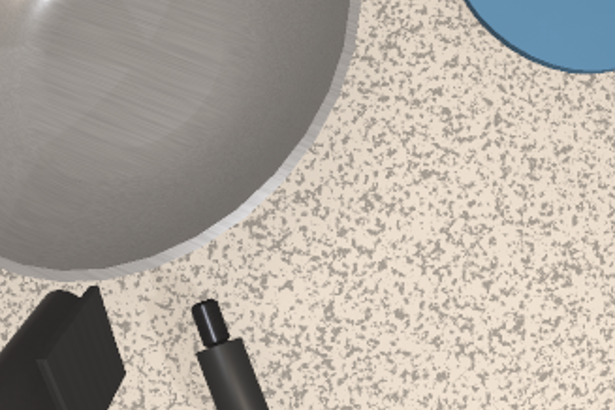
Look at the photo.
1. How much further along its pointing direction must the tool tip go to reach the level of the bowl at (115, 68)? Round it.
11 cm
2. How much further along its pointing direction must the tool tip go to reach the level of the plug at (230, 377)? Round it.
5 cm
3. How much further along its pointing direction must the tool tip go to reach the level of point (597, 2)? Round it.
14 cm
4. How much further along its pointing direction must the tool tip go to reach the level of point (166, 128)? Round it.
10 cm
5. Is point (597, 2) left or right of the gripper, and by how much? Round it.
Right: 7 cm
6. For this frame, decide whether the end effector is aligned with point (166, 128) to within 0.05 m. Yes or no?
No
